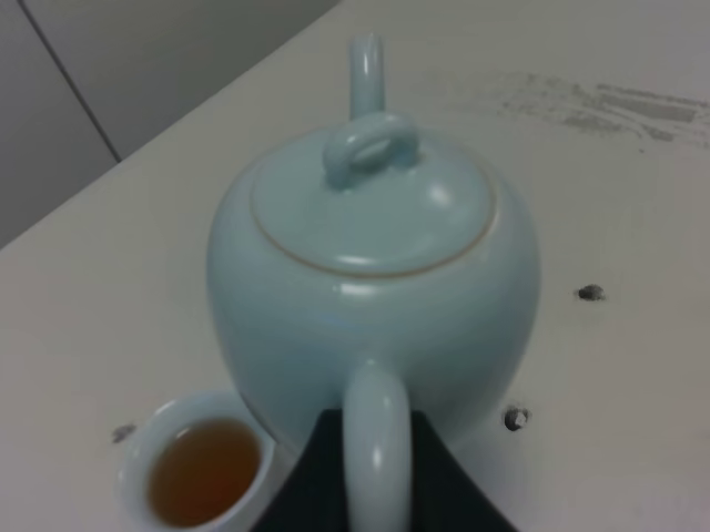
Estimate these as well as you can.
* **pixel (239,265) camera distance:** 13 centimeters
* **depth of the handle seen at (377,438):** 9 centimeters
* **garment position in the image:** no garment in view
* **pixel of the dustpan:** no dustpan in view
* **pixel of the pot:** (322,321)
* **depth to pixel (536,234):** 34 centimeters
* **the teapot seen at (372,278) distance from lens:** 12 centimeters
